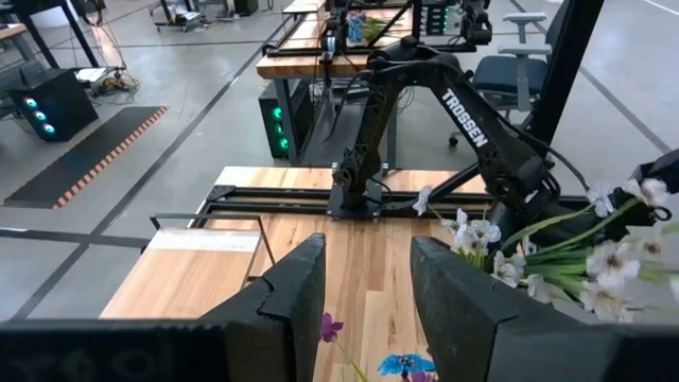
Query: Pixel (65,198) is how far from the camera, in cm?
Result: 231.0 centimetres.
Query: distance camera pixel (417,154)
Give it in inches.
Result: 95.8 inches.
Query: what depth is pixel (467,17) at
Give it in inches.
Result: 58.6 inches.
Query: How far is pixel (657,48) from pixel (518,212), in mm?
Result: 4759 millimetres.
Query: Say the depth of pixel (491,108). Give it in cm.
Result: 47.8 centimetres.
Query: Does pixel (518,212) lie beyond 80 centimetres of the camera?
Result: No.
